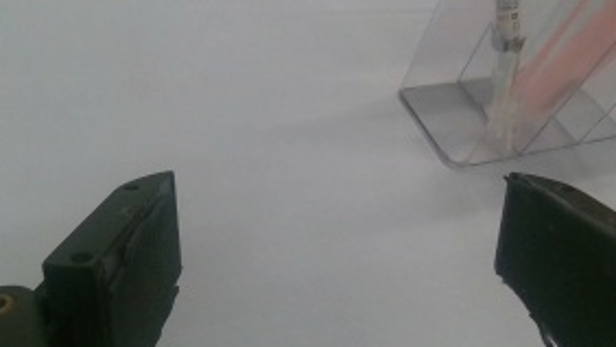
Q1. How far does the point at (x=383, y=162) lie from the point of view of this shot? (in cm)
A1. 22.5 cm

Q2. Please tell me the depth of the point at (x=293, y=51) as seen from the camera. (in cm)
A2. 26.9 cm

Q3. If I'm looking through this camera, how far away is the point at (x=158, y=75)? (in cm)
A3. 23.3 cm

